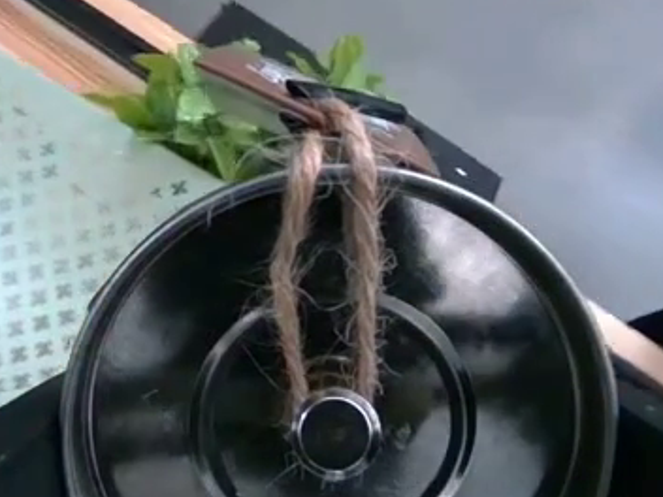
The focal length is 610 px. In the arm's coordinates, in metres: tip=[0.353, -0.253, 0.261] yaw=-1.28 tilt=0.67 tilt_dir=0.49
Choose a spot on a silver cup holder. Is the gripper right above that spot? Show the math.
Silver cup holder: pixel (343, 416)
Spot straight below the gripper: (335, 381)
Offset right in the image ≈ 0.003 m
Offset up in the image ≈ -0.008 m
Image right, in the arm's axes = (cos(yaw), sin(yaw)) = (cos(-1.28), sin(-1.28)) = (0.287, -0.958)
Image up, in the arm's axes = (-sin(yaw), cos(yaw)) = (0.958, 0.287)
Move = offset right * image right + offset up * image up = 0.003 * (0.287, -0.958) + (-0.008) * (0.958, 0.287) = (-0.007, -0.005) m
New position = tip + move = (0.353, -0.253) + (-0.007, -0.005) = (0.346, -0.258) m
Length of the move = sqrt((-0.007)^2 + (-0.005)^2) = 0.009 m
Lined up (within 0.02 m)? 0.009 < 0.02, so yes
